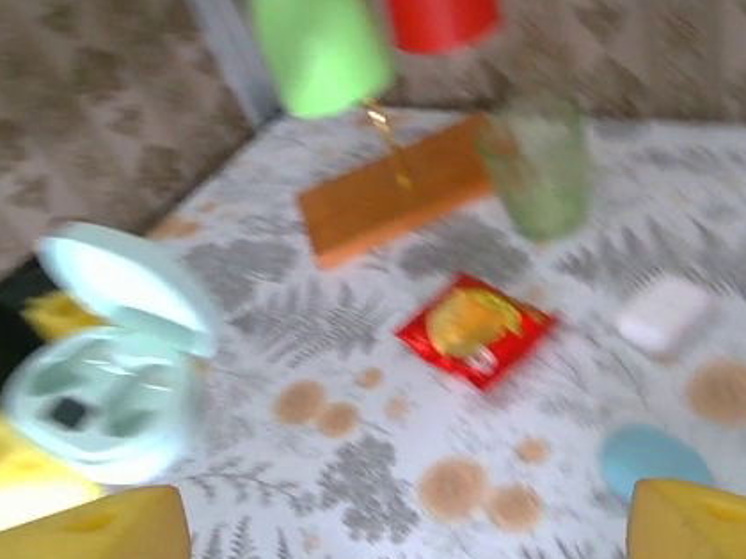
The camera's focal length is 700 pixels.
Input: Sweeping across the picture rightward, which of the lid or the red packet seen at (471,332) gets touched first?
Output: The lid.
Input: In the camera's image, would moving the lid straight to the right head it toward the red packet seen at (471,332)?
Output: Yes.
Input: Suppose scene points in front of the lens get negative z values. Which object's z is the maximum of the two, the lid or the red packet seen at (471,332)?
Output: The lid.
